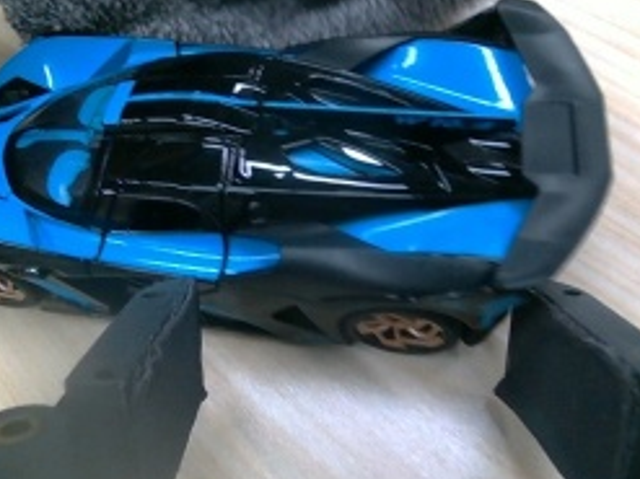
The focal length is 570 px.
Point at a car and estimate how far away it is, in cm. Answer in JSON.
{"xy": [358, 179], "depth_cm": 8.8}
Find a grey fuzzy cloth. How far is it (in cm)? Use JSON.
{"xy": [200, 6], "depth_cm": 14.2}
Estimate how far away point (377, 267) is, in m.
0.083
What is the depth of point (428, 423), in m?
0.108
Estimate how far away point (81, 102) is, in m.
0.101
